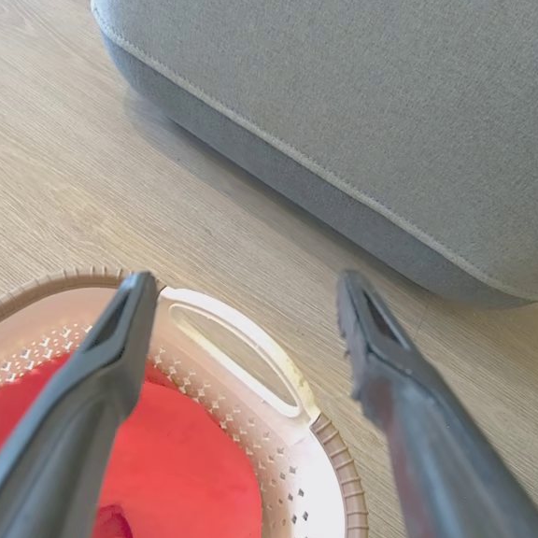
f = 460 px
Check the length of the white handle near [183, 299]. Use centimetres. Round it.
Approximately 11 cm.

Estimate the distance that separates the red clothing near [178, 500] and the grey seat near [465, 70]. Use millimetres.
Just about 336 mm.

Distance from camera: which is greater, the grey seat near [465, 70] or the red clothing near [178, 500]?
The more distant is the grey seat.

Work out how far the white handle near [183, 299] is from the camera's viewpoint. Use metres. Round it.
It's 0.26 m away.

